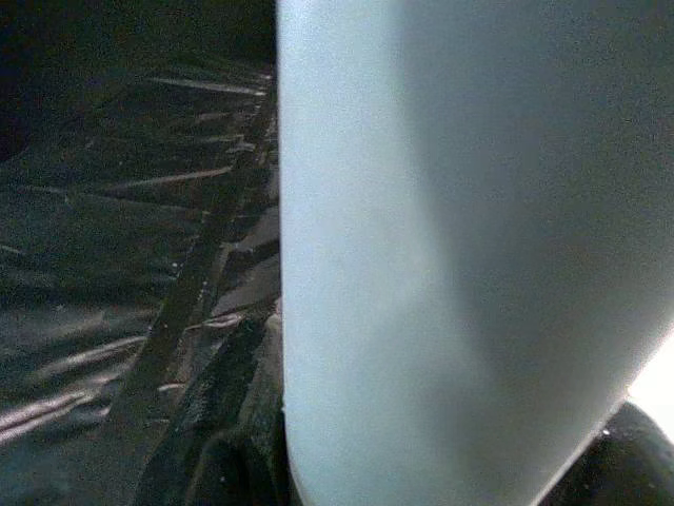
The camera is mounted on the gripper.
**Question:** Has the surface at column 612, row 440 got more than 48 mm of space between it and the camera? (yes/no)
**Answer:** yes

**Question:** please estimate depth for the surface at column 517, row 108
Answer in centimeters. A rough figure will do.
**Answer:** about 4 cm

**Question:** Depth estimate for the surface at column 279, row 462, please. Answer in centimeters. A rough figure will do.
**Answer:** about 6 cm

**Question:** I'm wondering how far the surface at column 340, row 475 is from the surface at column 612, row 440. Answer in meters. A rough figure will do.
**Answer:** about 0.04 m

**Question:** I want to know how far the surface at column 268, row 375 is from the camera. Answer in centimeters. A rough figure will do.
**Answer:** about 7 cm

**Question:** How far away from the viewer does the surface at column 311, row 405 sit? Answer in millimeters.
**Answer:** about 61 mm

